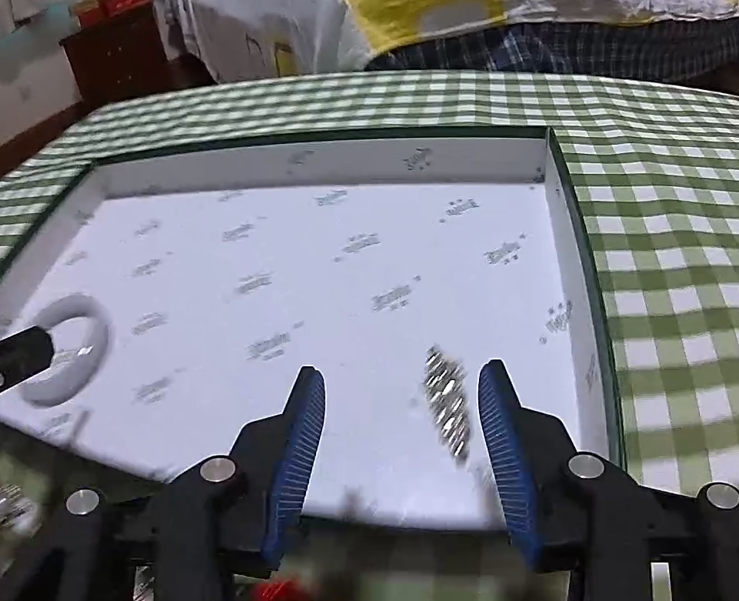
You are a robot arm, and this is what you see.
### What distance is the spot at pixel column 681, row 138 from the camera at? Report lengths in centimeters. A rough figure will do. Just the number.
29

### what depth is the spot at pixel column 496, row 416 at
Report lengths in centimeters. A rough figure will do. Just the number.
10

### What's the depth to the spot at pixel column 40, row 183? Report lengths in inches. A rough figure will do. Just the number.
15

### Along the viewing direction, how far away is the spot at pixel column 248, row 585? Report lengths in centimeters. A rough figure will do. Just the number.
13

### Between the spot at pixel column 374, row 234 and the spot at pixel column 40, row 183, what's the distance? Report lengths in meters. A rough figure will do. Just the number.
0.38

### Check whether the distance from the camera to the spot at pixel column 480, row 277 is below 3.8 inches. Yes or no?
No

